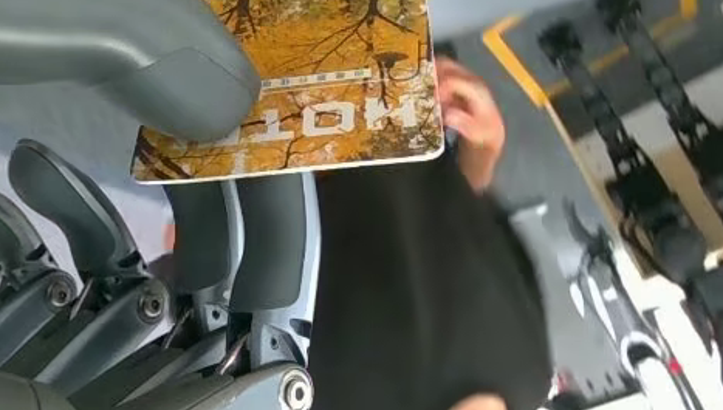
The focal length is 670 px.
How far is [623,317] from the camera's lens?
1952 mm

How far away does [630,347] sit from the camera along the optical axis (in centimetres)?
184.8

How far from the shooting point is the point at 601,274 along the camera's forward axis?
2.044 m

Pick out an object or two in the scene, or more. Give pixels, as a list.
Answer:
- yellow-brown hotel card (311, 34)

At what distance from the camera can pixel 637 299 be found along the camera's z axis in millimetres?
1948

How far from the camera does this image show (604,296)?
6.591 ft
